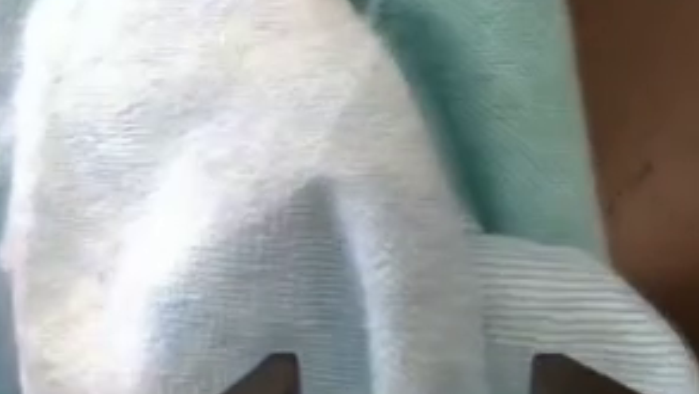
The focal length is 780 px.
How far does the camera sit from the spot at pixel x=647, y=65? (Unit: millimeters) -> Its depth is about 198 mm.
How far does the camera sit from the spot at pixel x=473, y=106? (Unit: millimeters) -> Its depth is about 174 mm.
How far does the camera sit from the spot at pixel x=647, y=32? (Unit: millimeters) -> Its depth is about 199 mm.
